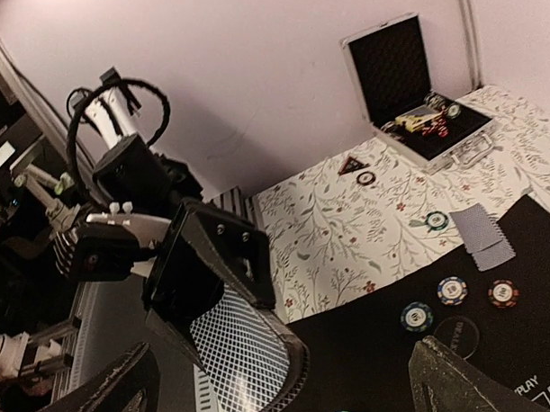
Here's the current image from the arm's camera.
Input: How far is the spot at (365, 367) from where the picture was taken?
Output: 0.341 m
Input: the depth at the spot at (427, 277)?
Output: 0.391 m
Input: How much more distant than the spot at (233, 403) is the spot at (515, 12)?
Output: 0.284 m
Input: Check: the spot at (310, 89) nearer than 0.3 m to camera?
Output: no
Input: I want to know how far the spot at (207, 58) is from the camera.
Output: 0.577 m
